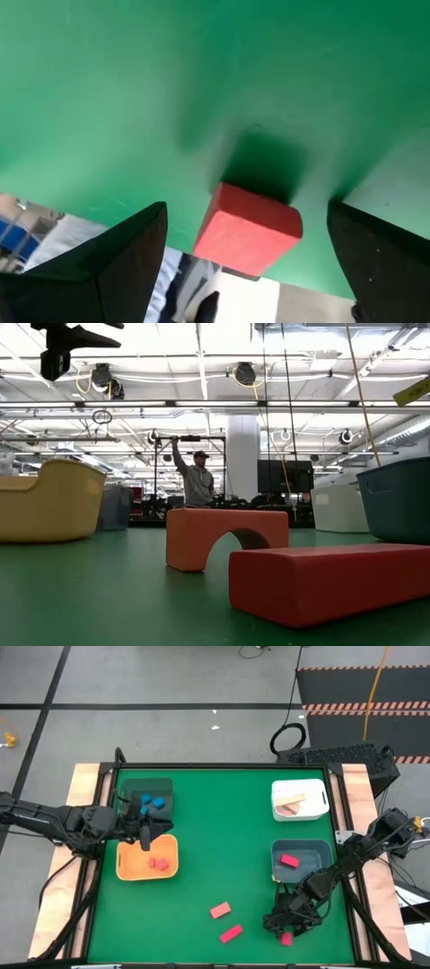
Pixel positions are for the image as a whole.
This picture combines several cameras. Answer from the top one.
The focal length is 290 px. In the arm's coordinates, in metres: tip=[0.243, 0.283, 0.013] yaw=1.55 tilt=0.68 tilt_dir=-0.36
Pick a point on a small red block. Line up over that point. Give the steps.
Small red block: at (248, 228)
Going straight down, the gripper lands at: (245, 211)
Error right in the picture ≈ 0.003 m
Error up in the picture ≈ 0.007 m, ignoring height (the point only appears below the landing spot because of the viewpoint)
Picture right, in the arm's axes = (cos(yaw), sin(yaw)) = (cos(1.55), sin(1.55)) = (0.021, 1.000)
Picture up, in the arm's axes = (-sin(yaw), cos(yaw)) = (-1.000, 0.021)
Move = error right * picture right + error up * picture up = 0.003 * (0.021, 1.000) + 0.007 * (-1.000, 0.021) = (-0.007, 0.003) m
New position = tip + move = (0.243, 0.283) + (-0.007, 0.003) = (0.236, 0.286) m
Length of the move = sqrt((-0.007)^2 + 0.003^2) = 0.008 m
Lined up already (within 0.02 m)? 0.008 < 0.02, so yes
